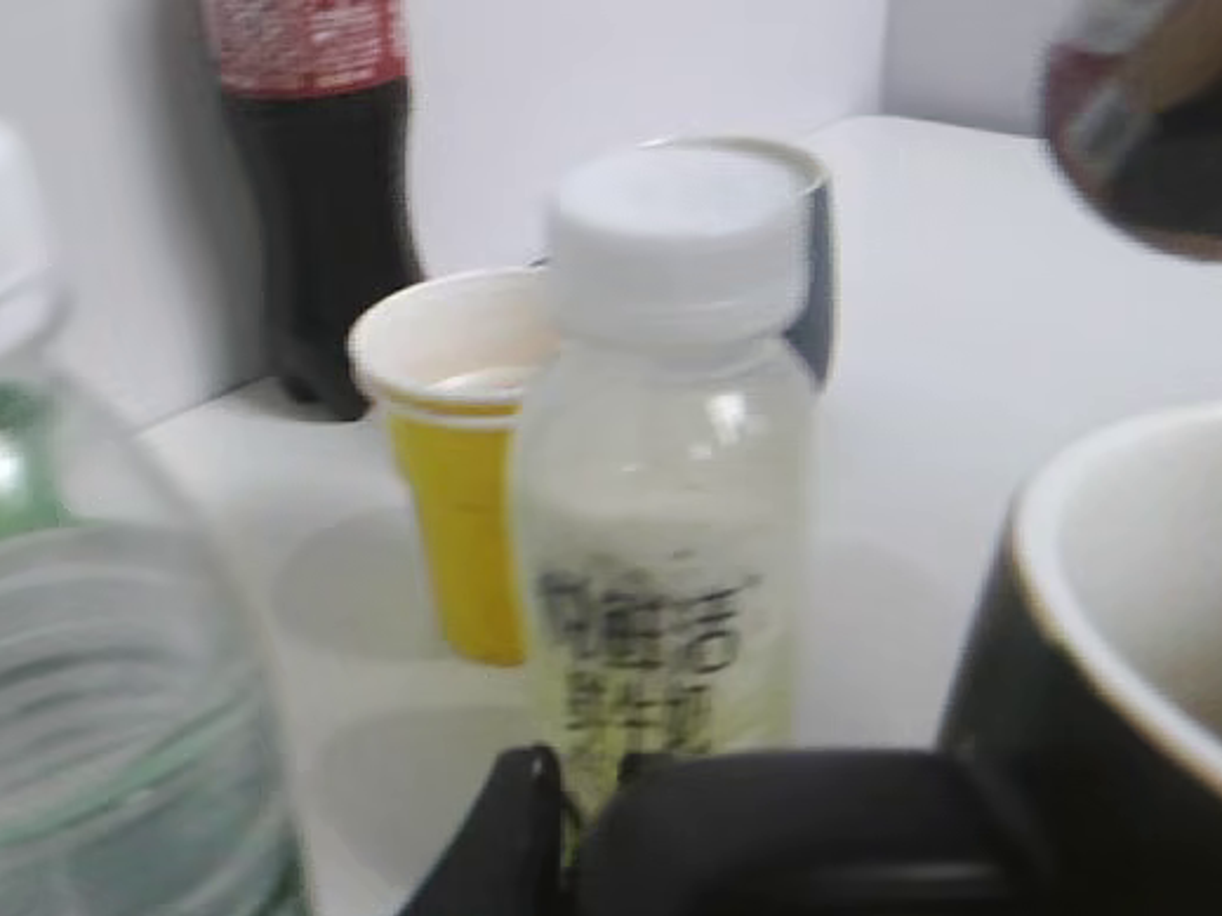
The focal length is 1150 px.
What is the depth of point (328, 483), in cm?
38.2
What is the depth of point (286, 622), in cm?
32.2
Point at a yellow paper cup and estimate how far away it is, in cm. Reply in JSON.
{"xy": [455, 460], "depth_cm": 26.4}
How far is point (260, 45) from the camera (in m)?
0.353
